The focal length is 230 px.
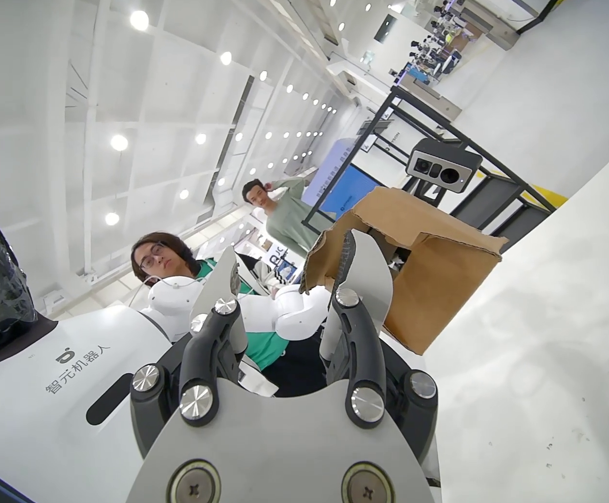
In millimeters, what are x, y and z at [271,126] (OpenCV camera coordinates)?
(-843, -2849, 5271)

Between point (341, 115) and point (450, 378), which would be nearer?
point (450, 378)

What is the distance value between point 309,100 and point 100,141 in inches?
195.58

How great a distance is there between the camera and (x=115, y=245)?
129.79 inches

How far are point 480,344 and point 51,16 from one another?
3.141 metres

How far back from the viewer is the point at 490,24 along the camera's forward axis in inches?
120.31

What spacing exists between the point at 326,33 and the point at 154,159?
457.1cm

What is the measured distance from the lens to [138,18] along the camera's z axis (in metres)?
2.013

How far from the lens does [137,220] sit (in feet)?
11.263

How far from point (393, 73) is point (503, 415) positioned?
6310mm

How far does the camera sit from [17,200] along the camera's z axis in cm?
186.3

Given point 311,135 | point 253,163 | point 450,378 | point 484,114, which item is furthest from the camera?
point 311,135

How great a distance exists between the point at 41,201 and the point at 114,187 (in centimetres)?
83.3

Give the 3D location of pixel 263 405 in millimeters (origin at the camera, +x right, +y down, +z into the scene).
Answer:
(-11, 40, 59)

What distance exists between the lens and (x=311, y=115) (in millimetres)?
6124

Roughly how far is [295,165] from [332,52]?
2.777 metres

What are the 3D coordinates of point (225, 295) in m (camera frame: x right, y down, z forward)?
(-0.037, 0.020, 0.101)

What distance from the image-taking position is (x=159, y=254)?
2.665 feet

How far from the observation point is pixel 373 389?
6.2 centimetres

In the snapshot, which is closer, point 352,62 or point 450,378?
point 450,378

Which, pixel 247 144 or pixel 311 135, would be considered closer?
pixel 247 144

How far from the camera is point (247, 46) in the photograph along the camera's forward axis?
11.181 ft

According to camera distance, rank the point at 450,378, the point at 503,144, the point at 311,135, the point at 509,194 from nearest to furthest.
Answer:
the point at 450,378 < the point at 509,194 < the point at 503,144 < the point at 311,135
